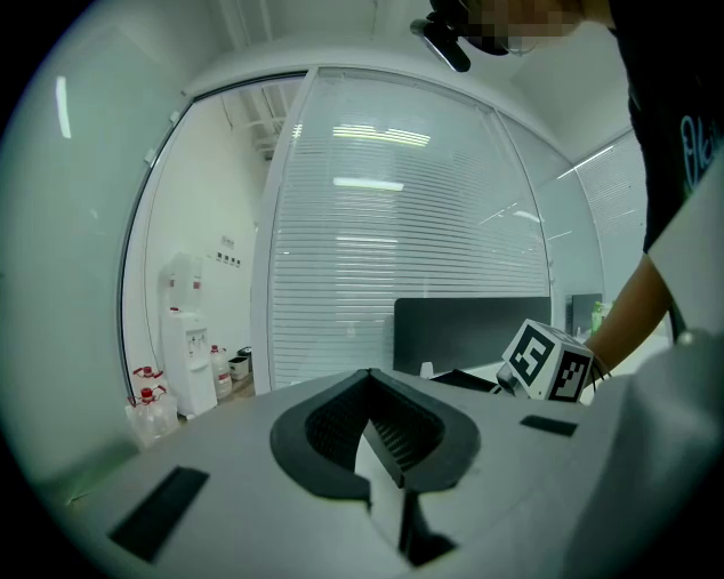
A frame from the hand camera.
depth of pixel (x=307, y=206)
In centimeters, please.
51.1
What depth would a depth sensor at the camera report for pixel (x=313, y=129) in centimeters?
53.3
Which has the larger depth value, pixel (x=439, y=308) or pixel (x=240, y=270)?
pixel (x=240, y=270)
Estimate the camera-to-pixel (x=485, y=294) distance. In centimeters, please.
55.1
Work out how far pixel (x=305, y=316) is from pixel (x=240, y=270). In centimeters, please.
218.9
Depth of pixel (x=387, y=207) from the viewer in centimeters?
53.6
